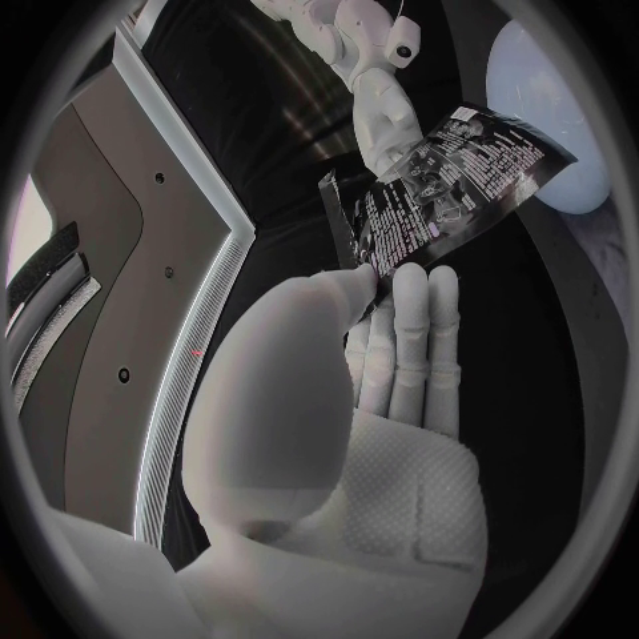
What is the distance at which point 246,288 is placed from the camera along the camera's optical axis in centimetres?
128.0

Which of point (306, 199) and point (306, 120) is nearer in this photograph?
point (306, 120)

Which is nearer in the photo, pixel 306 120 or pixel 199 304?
pixel 306 120

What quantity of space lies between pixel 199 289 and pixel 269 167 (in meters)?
0.94

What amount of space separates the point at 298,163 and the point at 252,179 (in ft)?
1.49

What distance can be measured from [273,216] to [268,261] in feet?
1.47

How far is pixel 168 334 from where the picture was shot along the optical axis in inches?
39.65

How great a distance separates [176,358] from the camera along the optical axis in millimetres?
1052

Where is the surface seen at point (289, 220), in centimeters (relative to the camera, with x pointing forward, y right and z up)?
(129.4, -25.6, 63.3)

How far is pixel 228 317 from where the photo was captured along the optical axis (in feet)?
4.23

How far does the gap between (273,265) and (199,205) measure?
808 mm

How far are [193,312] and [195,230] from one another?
51.8 cm

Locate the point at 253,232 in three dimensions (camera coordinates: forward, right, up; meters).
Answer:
(1.550, -0.654, 0.683)

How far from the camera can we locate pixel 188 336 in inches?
44.42

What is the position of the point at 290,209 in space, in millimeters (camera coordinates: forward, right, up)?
(1315, -253, 720)

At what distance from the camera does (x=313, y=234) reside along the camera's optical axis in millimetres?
1054

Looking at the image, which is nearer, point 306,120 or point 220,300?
point 306,120

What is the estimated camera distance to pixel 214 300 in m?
1.30

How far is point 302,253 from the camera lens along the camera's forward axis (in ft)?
3.42

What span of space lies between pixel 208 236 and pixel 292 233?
0.72 metres

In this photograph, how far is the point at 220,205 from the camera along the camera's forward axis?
1.28 metres
